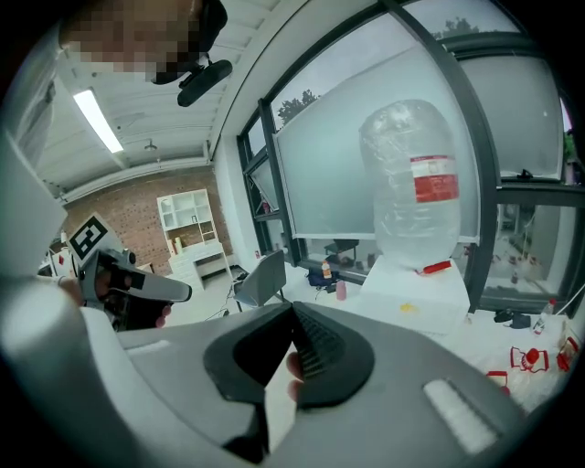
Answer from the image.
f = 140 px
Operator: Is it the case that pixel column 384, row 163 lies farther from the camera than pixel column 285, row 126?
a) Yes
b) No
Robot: b
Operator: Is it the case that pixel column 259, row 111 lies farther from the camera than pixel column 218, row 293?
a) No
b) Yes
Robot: a
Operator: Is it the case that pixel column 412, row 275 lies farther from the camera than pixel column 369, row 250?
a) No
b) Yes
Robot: a
